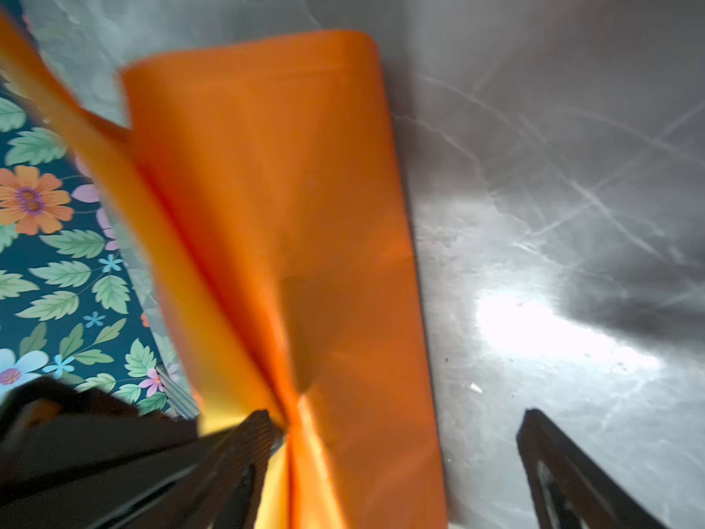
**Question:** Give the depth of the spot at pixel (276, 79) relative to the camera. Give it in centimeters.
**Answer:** 9.2

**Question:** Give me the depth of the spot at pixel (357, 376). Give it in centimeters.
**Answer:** 12.3

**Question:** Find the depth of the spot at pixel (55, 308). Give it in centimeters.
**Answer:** 61.3

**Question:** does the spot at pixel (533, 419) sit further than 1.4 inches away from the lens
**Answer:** yes

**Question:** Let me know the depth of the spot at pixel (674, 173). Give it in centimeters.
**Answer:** 7.2

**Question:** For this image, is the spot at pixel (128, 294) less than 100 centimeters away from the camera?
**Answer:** yes

